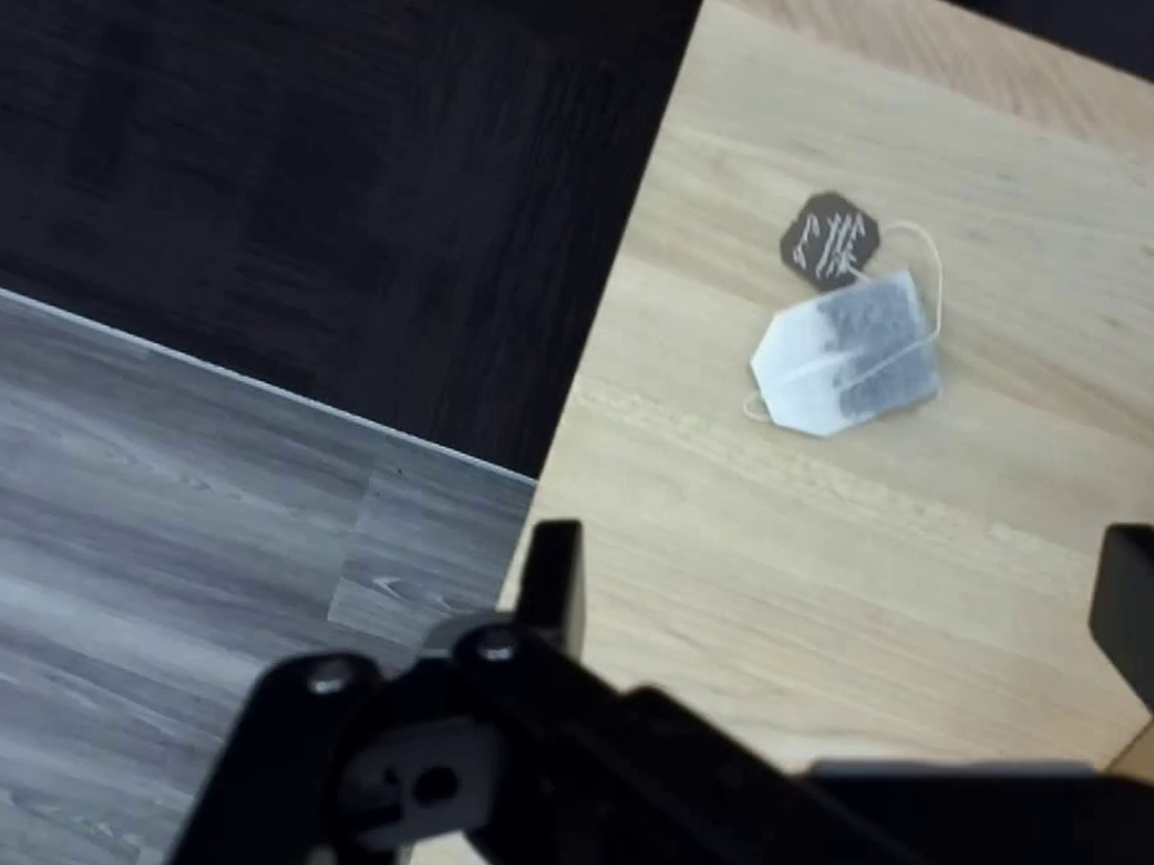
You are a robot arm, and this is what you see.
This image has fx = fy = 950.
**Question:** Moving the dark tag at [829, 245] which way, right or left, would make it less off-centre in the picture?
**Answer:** Left

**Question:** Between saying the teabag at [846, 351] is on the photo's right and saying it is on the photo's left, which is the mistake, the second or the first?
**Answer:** The second

